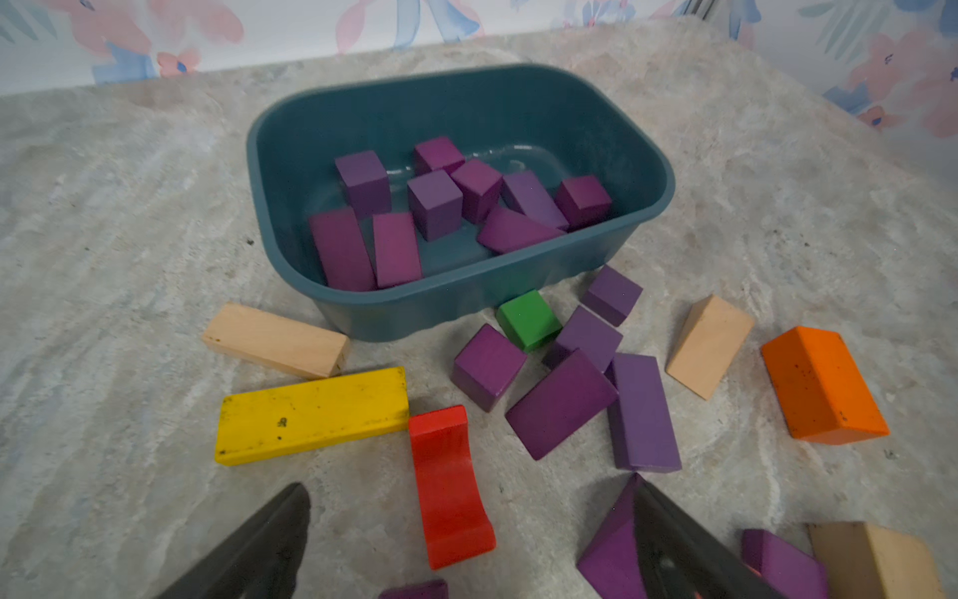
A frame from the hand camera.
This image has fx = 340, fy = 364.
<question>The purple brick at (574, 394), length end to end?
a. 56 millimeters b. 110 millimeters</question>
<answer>a. 56 millimeters</answer>
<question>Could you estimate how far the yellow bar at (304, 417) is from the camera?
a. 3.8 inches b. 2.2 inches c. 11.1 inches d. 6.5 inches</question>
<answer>d. 6.5 inches</answer>
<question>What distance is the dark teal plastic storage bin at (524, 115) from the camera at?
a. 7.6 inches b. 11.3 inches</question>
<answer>b. 11.3 inches</answer>
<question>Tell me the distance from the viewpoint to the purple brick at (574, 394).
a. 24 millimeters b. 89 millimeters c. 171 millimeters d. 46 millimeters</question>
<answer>c. 171 millimeters</answer>
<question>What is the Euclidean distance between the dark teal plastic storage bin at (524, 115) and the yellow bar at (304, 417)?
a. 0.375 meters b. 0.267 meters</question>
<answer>b. 0.267 meters</answer>
